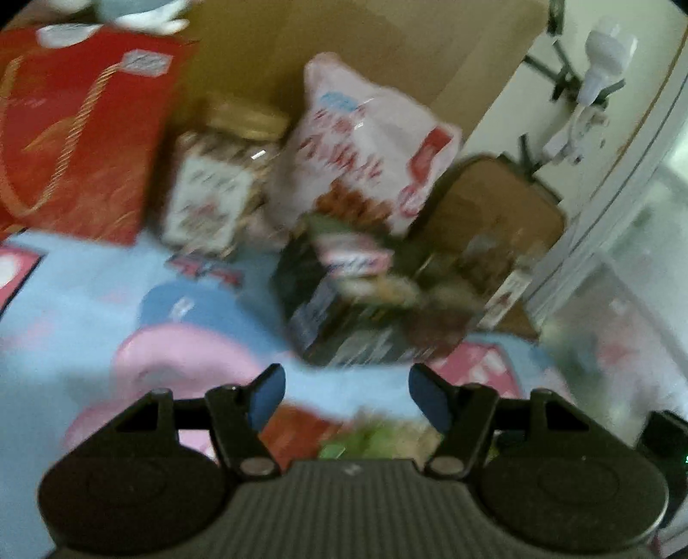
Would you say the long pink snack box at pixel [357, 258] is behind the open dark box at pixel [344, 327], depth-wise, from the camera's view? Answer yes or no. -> yes
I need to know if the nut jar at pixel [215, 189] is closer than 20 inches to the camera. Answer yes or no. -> yes
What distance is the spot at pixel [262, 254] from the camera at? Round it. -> 35 centimetres
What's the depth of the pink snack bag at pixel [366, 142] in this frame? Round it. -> 32 centimetres
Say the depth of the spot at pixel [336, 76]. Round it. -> 28 centimetres
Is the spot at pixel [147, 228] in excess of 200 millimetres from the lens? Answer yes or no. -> yes
